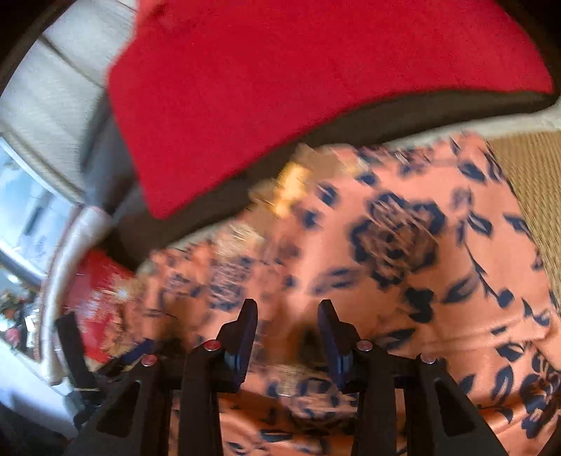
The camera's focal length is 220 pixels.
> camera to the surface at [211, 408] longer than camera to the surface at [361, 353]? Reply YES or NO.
NO
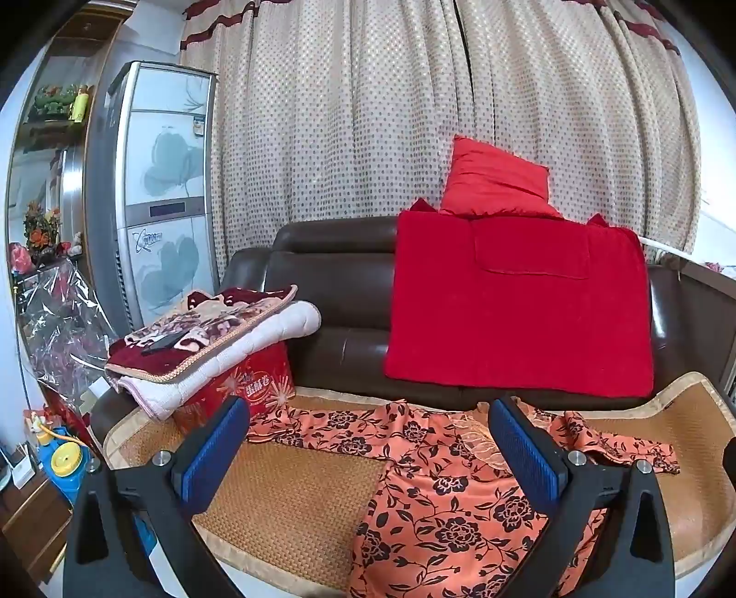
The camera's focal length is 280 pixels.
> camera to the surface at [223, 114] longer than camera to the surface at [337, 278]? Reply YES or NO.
YES
